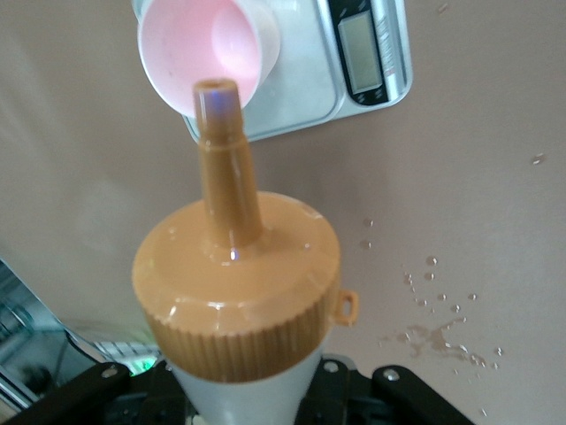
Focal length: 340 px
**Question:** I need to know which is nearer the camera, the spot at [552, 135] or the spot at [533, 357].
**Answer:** the spot at [552, 135]

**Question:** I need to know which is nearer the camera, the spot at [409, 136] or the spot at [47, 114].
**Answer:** the spot at [409, 136]

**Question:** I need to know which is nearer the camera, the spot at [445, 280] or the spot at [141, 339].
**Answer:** the spot at [445, 280]

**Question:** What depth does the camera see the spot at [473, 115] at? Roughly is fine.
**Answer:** 29 cm

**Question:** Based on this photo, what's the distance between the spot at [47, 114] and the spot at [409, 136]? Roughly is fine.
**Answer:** 41 cm

